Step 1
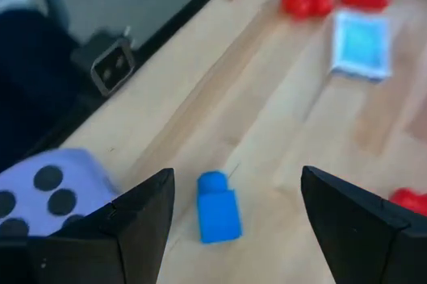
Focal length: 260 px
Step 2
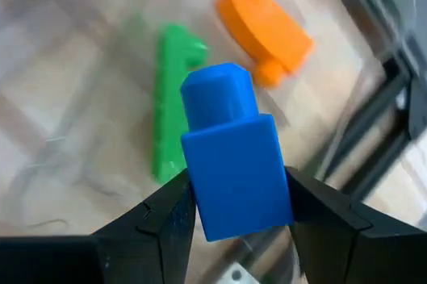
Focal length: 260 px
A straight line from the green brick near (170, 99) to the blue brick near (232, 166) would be 13 centimeters long.
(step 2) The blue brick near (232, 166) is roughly 3 centimeters across.
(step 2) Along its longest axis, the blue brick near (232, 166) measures 6 centimeters.
